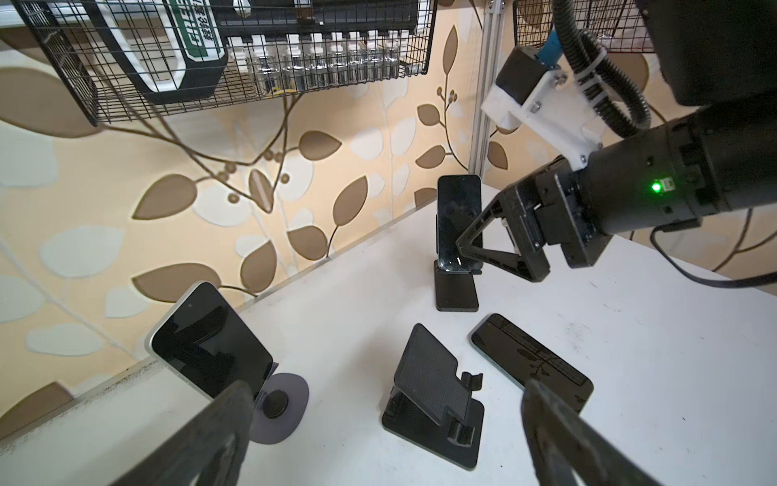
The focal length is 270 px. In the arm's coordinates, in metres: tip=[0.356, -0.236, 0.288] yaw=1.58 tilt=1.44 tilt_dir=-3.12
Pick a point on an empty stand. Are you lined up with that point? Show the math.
Empty stand: pixel (434, 391)
Where the gripper would land, going straight down: below the picture
Error right in the picture ≈ 0.035 m
Error up in the picture ≈ 0.096 m
Picture right, in the arm's axes = (cos(yaw), sin(yaw)) = (cos(1.58), sin(1.58)) = (-0.009, 1.000)
Picture up, in the arm's axes = (-sin(yaw), cos(yaw)) = (-1.000, -0.009)
Move = error right · picture right + error up · picture up = 0.035 · (-0.009, 1.000) + 0.096 · (-1.000, -0.009) = (-0.096, 0.034) m
Goal = tip + move = (0.356, -0.236) + (-0.096, 0.034) = (0.260, -0.202) m
Length of the move = √((-0.096)² + 0.034²) = 0.102 m
Lined up (within 0.02 m)? 0.102 ≥ 0.02, so no
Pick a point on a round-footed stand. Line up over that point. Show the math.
Round-footed stand: pixel (278, 403)
Where the gripper would land, going straight down: below the picture
Error right in the picture ≈ -0.164 m
Error up in the picture ≈ 0.137 m
Picture right, in the arm's axes = (cos(yaw), sin(yaw)) = (cos(1.58), sin(1.58)) = (-0.009, 1.000)
Picture up, in the arm's axes = (-sin(yaw), cos(yaw)) = (-1.000, -0.009)
Move = error right · picture right + error up · picture up = -0.164 · (-0.009, 1.000) + 0.137 · (-1.000, -0.009) = (-0.136, -0.165) m
Goal = tip + move = (0.356, -0.236) + (-0.136, -0.165) = (0.220, -0.401) m
Length of the move = √((-0.136)² + (-0.165)²) = 0.214 m
Lined up before moving (within 0.02 m)? 0.214 ≥ 0.02, so no
